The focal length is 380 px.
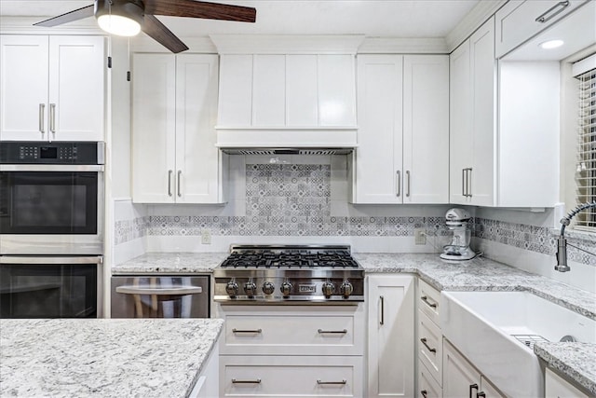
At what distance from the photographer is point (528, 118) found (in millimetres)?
2051

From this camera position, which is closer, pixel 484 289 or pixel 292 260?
pixel 484 289

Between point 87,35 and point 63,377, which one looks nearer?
point 63,377

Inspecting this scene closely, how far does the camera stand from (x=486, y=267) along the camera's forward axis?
237 centimetres

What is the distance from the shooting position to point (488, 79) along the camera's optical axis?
214 centimetres

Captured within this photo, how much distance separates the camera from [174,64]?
2.71 m

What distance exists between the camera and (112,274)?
7.84ft

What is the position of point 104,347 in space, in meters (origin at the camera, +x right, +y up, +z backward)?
(-0.54, -0.42, -1.06)

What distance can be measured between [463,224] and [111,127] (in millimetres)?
2441

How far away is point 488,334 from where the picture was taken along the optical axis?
1414 mm

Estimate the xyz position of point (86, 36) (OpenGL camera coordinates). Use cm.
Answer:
(-135, 103, -240)

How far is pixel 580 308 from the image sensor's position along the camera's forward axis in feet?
4.96

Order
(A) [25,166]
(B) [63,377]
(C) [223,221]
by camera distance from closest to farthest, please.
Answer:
(B) [63,377] → (A) [25,166] → (C) [223,221]

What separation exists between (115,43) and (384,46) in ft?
6.00

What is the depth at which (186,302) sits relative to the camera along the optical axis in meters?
2.37

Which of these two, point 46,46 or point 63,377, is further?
point 46,46

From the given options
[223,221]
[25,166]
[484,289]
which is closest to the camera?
[484,289]

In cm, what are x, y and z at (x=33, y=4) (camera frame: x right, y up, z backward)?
(-157, 115, -224)

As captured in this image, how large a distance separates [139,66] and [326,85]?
1.35m

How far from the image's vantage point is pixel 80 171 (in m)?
2.35

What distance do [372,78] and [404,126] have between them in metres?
0.41

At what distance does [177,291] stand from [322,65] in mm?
1806

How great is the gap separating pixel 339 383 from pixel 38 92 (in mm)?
2621
